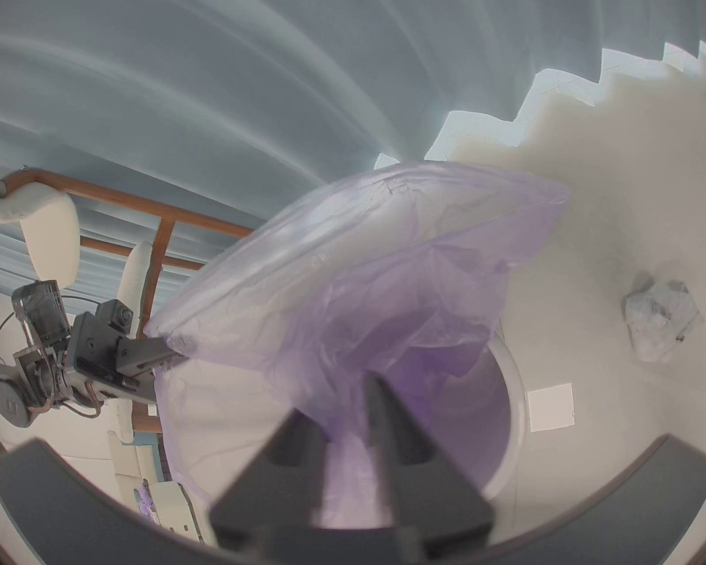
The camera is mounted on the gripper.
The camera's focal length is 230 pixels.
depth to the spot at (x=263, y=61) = 9.5 in
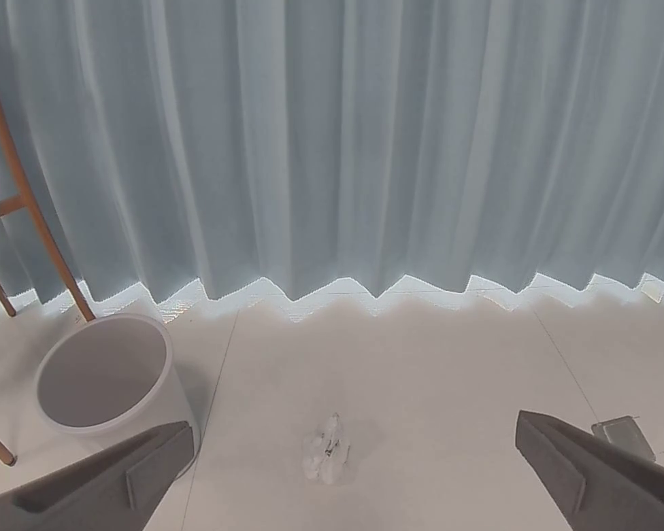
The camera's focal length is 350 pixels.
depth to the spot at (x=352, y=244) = 33.6 in
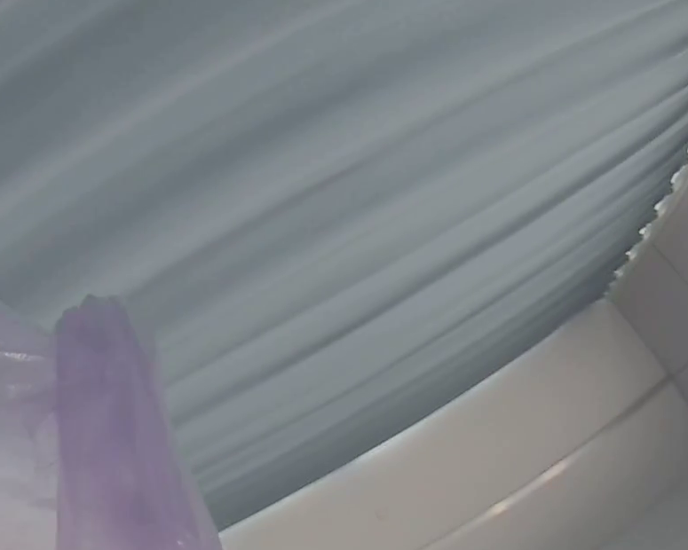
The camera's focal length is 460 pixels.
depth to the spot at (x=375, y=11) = 22.8 in
